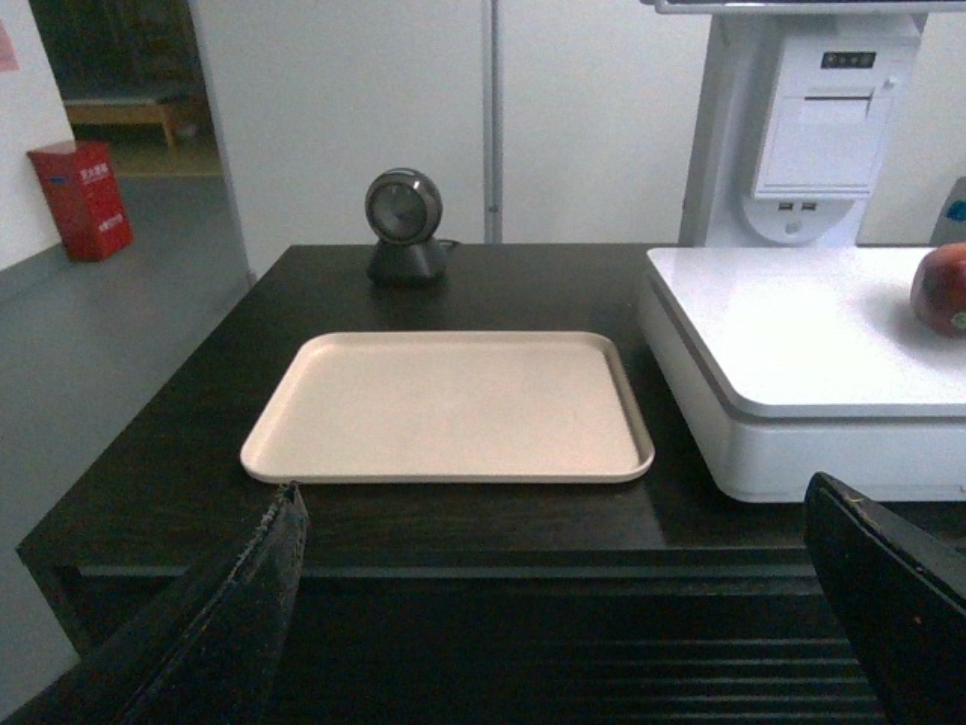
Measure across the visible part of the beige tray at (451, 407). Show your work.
True size ≈ 30.1 cm
Endpoints: (266, 407), (637, 407)
Size in pixels = 637 - 266 = 371 px
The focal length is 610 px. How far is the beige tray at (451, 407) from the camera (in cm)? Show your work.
Distance = focal length · true size / size in pixels = 610 · 30.1 / 371 = 49.5 cm
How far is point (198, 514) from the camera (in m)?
0.405
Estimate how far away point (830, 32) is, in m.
0.539
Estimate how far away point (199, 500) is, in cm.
41.7
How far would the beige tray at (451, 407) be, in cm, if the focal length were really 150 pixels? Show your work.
Distance = focal length · true size / size in pixels = 150 · 30.1 / 371 = 12.2 cm
